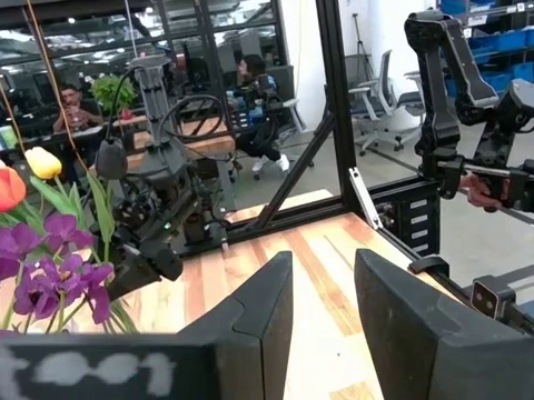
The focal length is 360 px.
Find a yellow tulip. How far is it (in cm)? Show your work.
Location: (45, 165)
Edges: (36, 147), (51, 178)
Apparent size = √((51 − 36)² + (178 − 147)²) = 34 px
Actual size ≈ 5.1 cm
Depth = focal length × actual size ÷ apparent size = 360 × 5.1 ÷ 34 = 54.0 cm
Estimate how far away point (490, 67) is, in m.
4.961
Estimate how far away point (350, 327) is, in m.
0.514
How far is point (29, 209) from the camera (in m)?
0.401
